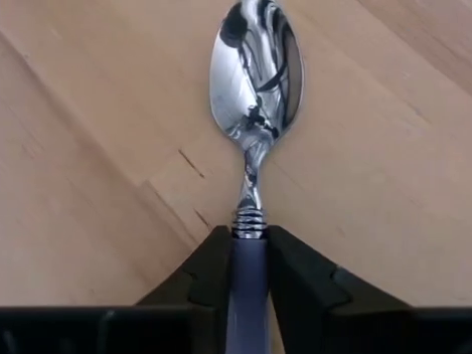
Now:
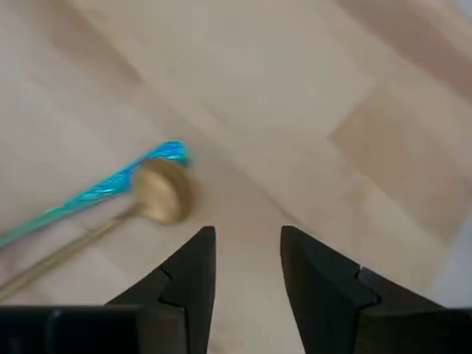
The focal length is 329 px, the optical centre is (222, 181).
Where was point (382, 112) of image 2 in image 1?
out of view
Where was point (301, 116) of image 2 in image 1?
out of view
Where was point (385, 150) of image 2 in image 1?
out of view
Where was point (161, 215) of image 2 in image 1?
out of view
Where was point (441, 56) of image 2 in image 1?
out of view
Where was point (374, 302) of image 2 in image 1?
on the gripper
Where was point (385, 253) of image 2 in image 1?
out of view
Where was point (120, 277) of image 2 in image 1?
out of view
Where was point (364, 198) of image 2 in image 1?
out of view
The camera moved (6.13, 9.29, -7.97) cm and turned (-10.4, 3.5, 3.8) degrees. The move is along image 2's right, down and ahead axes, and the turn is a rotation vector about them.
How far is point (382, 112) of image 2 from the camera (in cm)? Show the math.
In image 1: out of view, so can't triangulate
Depth by eye ≈ 19.2 cm
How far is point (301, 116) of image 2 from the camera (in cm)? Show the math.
In image 1: out of view, so can't triangulate
Depth by eye ≈ 19.3 cm
